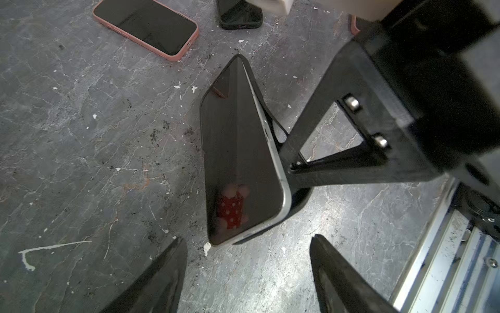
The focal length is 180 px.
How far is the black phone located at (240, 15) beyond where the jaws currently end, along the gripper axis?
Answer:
Looks like 29.6 cm.
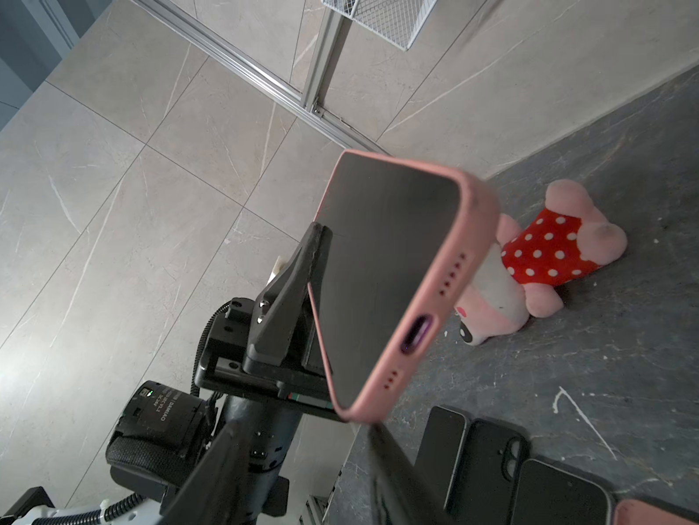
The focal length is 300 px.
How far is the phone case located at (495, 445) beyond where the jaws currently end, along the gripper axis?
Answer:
Looks like 14.6 cm.
